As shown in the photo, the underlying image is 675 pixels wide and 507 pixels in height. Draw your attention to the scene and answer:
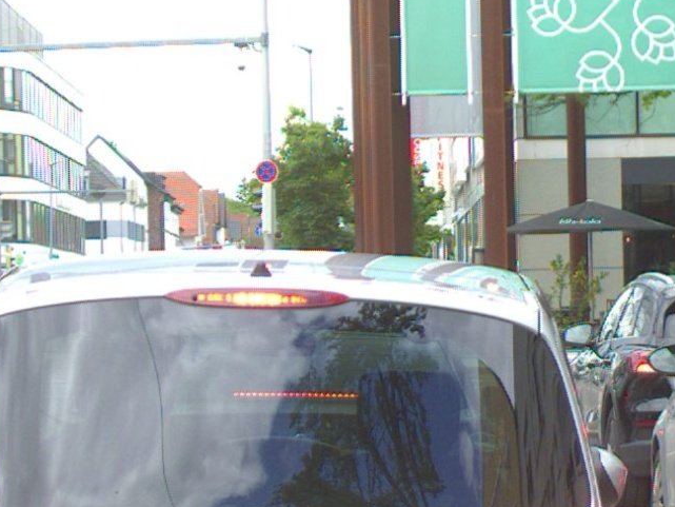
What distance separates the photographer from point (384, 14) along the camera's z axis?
258 feet

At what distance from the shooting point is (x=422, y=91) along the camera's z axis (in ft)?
213

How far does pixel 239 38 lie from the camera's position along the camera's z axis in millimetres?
65366

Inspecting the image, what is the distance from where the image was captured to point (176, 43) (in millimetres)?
65332

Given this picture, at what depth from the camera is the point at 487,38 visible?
6490 cm

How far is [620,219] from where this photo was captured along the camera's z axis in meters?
74.8
